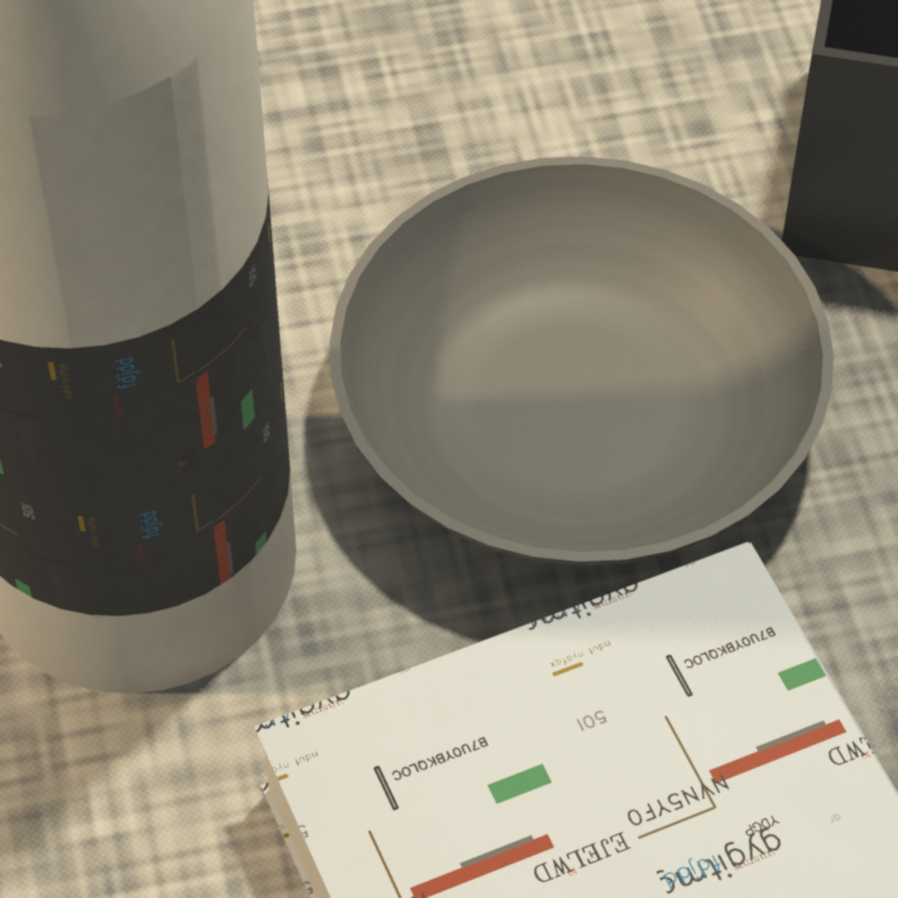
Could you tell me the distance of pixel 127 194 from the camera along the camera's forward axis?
586mm

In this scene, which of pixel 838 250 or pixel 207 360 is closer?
pixel 207 360

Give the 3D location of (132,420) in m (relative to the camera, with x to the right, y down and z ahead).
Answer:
(-0.074, -0.007, 0.649)

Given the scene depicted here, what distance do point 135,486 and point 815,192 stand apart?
0.803 feet

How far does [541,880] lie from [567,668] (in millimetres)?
60

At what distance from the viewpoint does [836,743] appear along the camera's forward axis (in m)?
0.706

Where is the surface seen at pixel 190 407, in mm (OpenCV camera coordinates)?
(-61, -10, 656)

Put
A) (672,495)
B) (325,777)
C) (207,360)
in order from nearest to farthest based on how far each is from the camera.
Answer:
(207,360) → (325,777) → (672,495)

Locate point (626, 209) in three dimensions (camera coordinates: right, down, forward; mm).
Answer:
(52, -70, 820)

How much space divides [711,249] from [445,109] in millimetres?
107

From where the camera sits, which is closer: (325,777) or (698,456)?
(325,777)

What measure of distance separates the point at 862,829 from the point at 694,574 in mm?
83

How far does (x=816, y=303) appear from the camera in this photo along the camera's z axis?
2.580 feet

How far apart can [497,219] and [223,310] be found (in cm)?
19.5

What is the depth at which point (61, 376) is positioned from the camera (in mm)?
632

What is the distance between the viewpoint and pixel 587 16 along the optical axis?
892 millimetres

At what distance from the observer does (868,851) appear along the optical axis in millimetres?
688

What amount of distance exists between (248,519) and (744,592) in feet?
0.431

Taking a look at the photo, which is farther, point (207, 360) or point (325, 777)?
point (325, 777)

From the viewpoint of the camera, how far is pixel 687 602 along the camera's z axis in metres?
0.729

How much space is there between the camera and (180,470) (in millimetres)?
673

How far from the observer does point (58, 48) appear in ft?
1.817

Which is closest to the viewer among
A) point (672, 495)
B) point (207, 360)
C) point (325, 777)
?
point (207, 360)
